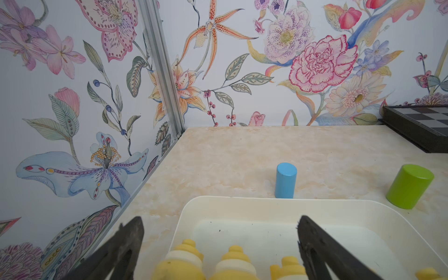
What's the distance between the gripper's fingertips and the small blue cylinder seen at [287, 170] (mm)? 181 millimeters.
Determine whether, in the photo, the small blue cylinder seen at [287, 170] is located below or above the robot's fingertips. Above.
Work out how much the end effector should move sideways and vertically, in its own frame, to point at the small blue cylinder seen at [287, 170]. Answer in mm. Right by 102 millimeters, down by 67 millimeters.
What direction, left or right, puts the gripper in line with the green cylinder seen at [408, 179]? Right.
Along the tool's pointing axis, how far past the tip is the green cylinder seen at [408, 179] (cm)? 10.9 centimeters.
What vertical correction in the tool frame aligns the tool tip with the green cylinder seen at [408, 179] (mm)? Down by 62 millimeters.
